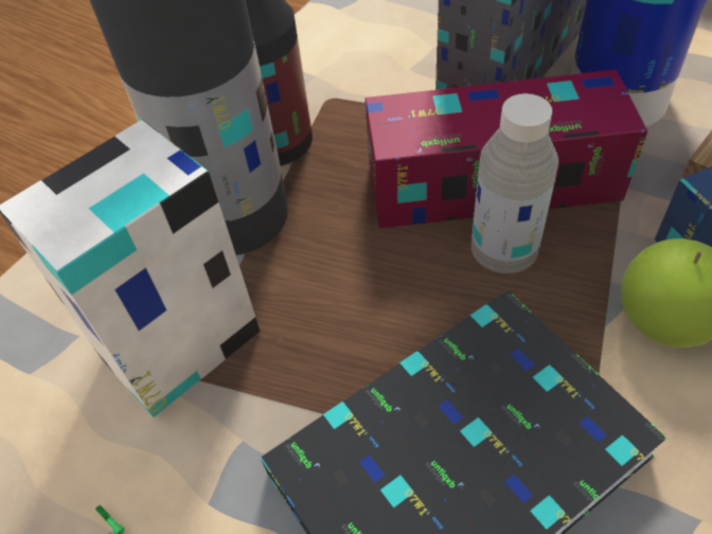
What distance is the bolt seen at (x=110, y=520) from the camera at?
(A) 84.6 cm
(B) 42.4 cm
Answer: B
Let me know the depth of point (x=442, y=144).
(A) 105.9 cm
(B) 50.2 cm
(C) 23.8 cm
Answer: B
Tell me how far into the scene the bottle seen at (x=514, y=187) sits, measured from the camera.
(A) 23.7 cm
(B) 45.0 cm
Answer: B
